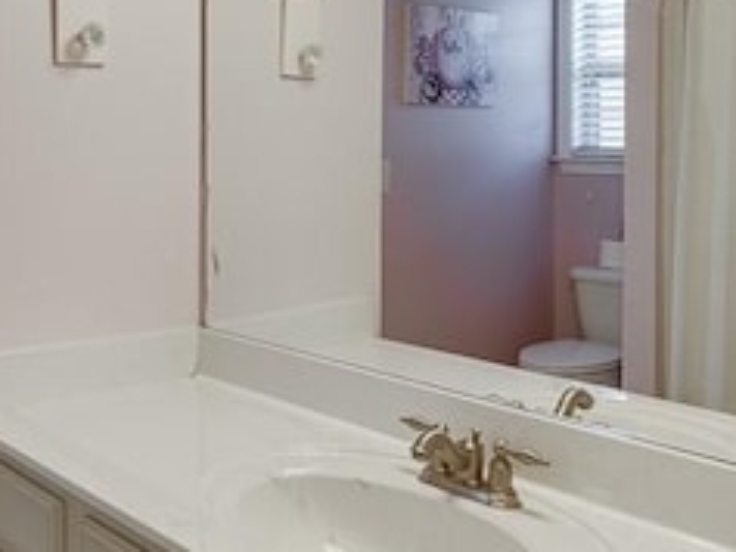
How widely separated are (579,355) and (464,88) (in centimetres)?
48

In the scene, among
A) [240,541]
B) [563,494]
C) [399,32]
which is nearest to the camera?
[240,541]

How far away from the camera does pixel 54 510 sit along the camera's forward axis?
58.4 inches

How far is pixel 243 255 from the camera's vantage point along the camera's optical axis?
203 centimetres

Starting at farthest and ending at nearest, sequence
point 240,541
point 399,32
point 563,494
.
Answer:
point 399,32, point 563,494, point 240,541

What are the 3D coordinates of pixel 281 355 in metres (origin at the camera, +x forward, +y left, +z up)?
(1.90, 0.18, -0.15)

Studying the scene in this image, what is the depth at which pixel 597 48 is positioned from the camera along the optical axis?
5.07 feet

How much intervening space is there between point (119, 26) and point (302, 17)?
37 cm

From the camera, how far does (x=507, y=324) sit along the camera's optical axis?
170cm

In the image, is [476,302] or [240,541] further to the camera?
[476,302]

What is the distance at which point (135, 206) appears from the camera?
6.26 feet

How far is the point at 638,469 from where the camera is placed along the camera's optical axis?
143 cm

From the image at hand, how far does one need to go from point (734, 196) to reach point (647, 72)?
213mm

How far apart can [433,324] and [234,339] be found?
0.44m

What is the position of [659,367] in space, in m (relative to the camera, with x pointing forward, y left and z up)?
(1.54, -0.40, -0.12)

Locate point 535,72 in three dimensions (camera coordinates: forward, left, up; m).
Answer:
(1.61, -0.26, 0.33)

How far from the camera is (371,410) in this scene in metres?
1.75

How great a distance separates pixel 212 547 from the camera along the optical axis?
1.22 m

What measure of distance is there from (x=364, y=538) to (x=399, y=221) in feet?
1.91

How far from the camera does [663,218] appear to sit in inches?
59.8

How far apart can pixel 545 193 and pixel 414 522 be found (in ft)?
1.82

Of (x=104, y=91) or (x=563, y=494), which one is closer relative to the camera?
(x=563, y=494)
